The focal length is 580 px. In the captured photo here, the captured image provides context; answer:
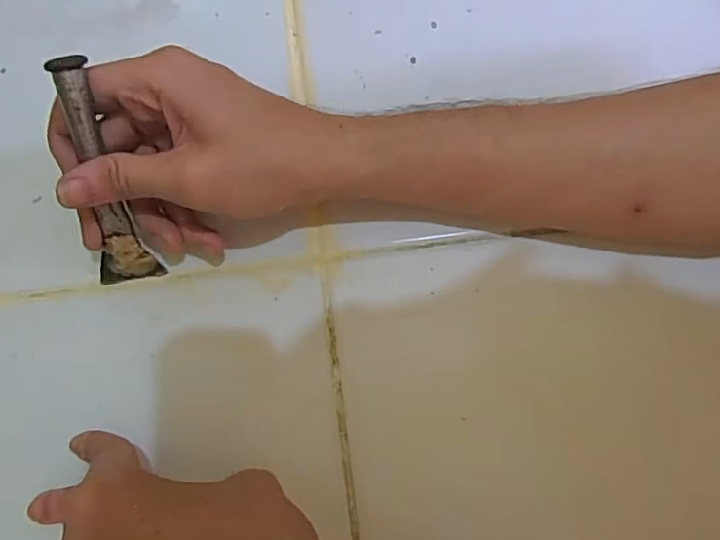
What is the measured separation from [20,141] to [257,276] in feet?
0.532

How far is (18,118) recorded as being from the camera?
0.334 m

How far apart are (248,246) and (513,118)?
14.8 cm

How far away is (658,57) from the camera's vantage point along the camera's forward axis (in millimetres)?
349

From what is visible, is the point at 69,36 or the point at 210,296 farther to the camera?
the point at 69,36

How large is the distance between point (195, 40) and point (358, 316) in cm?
19.9

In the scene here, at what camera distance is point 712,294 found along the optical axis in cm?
29.4

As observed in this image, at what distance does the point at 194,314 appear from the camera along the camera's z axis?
0.971 ft

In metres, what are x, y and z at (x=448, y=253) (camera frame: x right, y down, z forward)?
(0.047, -0.008, 0.306)

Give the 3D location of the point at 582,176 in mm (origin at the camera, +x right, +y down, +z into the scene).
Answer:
(101, -42, 265)

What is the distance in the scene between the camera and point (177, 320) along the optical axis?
296 millimetres

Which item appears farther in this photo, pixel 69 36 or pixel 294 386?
pixel 69 36

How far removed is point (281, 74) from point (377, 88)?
0.202ft

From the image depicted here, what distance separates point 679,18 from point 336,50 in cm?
20.8

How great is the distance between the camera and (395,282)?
303mm

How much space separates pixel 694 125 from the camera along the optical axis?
0.261m

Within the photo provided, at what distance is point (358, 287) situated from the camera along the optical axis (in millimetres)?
302

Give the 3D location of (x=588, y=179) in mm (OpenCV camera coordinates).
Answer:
(104, -41, 265)

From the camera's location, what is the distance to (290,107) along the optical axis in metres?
0.268

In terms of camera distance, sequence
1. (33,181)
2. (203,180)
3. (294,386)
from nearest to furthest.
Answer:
(203,180), (294,386), (33,181)

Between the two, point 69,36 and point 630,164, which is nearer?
point 630,164

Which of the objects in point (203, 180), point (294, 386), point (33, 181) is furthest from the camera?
point (33, 181)

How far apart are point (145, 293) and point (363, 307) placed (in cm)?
11.4
